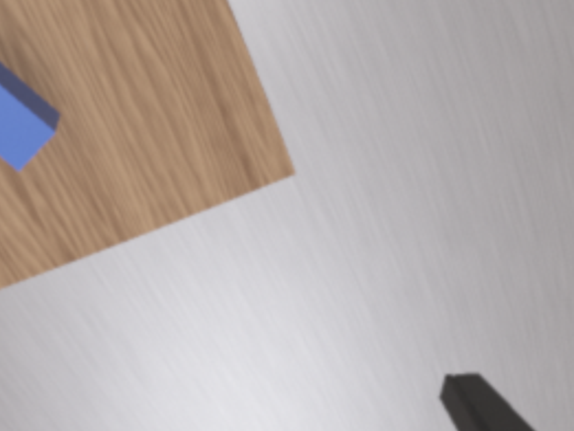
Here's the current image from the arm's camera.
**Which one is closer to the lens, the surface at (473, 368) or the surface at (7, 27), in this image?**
the surface at (7, 27)

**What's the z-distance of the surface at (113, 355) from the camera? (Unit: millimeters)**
442 mm

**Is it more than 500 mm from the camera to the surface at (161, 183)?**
nope

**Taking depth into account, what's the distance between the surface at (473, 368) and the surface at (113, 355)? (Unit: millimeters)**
249 mm

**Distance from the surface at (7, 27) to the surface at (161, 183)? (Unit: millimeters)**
118 mm

